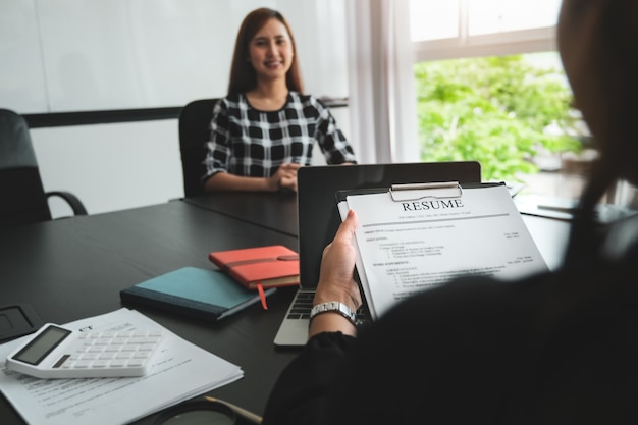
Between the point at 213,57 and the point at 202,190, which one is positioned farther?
the point at 213,57

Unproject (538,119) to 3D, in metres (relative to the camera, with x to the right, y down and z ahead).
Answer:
(1.66, -0.70, 4.35)

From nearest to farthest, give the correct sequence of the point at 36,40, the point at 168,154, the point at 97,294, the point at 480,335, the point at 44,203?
the point at 480,335, the point at 97,294, the point at 44,203, the point at 36,40, the point at 168,154

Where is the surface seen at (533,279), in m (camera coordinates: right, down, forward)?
(0.18, 0.06, 0.48)

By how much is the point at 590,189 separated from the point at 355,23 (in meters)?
3.36

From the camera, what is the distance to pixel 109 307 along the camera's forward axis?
1.05 metres

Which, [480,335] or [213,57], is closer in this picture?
[480,335]

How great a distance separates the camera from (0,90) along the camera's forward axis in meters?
2.58

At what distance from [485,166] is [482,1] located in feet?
4.57

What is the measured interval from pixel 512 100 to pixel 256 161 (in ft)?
9.11

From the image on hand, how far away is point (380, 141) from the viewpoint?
142 inches

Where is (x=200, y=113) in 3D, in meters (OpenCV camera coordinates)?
(-0.47, -0.39, 2.28)

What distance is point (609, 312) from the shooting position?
43 cm

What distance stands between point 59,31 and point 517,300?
280 centimetres

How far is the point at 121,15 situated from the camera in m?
2.90

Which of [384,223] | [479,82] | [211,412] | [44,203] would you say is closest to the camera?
[211,412]

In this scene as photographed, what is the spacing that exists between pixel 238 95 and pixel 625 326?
2.12 metres

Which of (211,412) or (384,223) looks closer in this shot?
(211,412)

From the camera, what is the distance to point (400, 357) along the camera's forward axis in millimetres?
475

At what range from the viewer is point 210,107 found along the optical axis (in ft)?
7.56

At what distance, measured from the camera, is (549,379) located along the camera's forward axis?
0.43 metres

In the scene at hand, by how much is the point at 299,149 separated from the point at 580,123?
2.03 metres

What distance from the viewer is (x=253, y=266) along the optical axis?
1.10m
